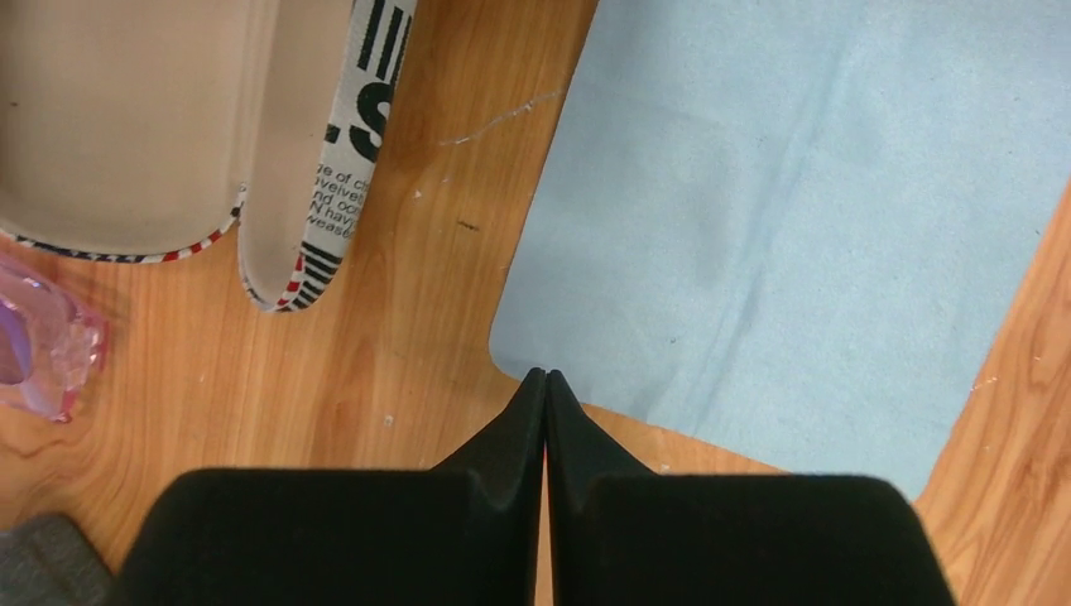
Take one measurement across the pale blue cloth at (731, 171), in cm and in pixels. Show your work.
Actual size ≈ 13.3 cm
Edge pixels: (562, 116), (1025, 268)
Size in the image = √((1025 − 562)² + (268 − 116)²) = 487 px
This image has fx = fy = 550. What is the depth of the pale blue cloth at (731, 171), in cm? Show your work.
Distance from the camera = focal length × actual size ÷ size in the image = 550 × 13.3 ÷ 487 = 15.0 cm
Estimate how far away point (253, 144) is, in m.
0.148
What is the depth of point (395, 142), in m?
0.155
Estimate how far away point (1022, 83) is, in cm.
14.0
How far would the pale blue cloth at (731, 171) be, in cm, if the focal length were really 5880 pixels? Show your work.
Distance from the camera = focal length × actual size ÷ size in the image = 5880 × 13.3 ÷ 487 = 160.6 cm
